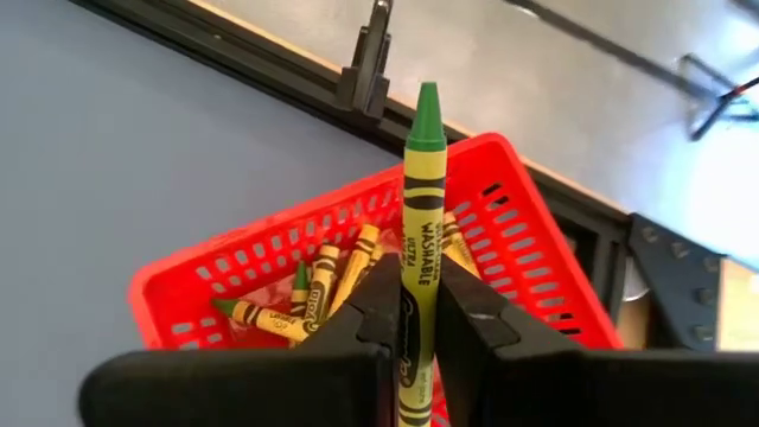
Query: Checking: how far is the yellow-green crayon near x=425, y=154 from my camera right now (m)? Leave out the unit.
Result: 0.082
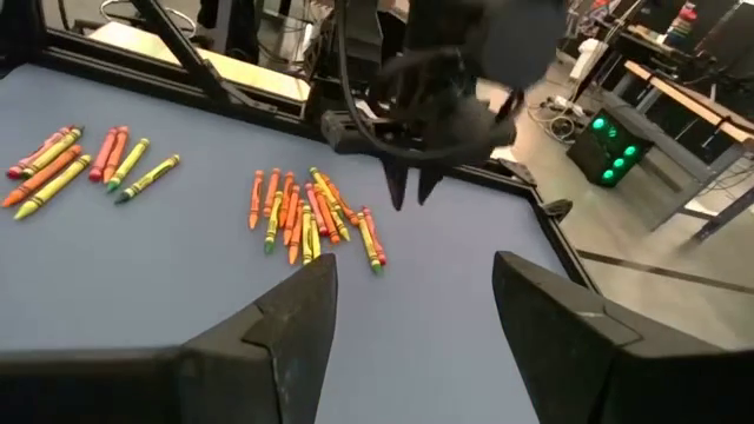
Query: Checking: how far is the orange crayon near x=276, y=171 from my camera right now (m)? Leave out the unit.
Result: 0.461
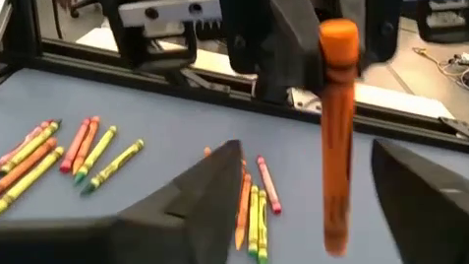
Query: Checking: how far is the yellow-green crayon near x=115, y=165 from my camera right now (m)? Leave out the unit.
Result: 0.329
